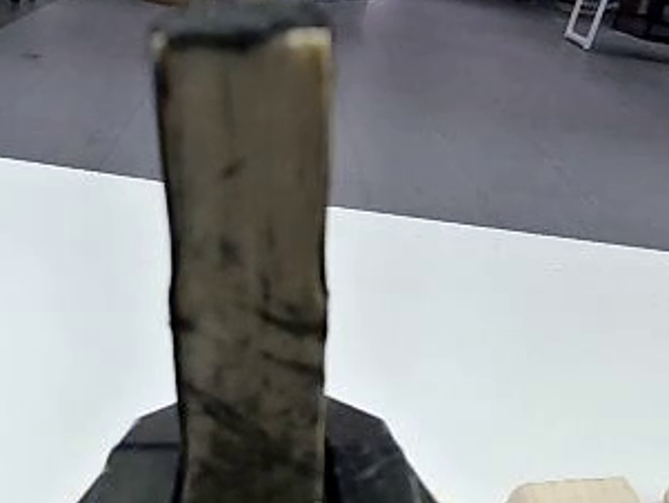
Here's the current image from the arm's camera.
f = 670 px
Check: the spot at (x=296, y=170) nearer than 5 inches to camera? Answer: Yep
I'd like the distance from the camera to the spot at (x=298, y=388). Answer: Around 2.3 inches.
Okay, the spot at (x=52, y=370) versus the spot at (x=494, y=346): which one's closer to the camera? Answer: Closer: the spot at (x=52, y=370)
What distance is the spot at (x=10, y=203) from the camera at? Answer: Depth: 13.6 inches.
Give the depth of the spot at (x=370, y=388) relative to the camera. Answer: Depth: 10.3 inches.
